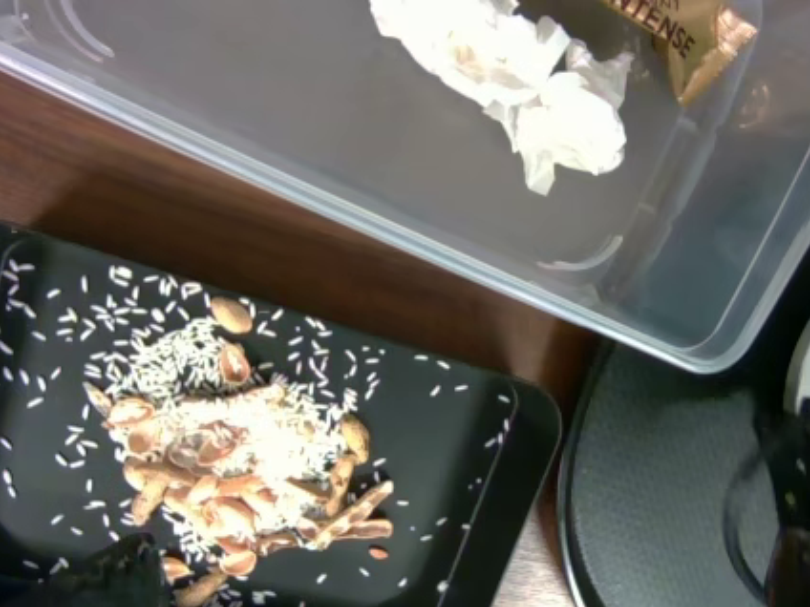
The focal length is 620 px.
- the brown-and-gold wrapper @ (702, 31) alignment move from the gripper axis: 10.5 centimeters right, then 7.7 centimeters up
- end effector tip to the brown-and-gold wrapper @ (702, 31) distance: 27.6 centimeters
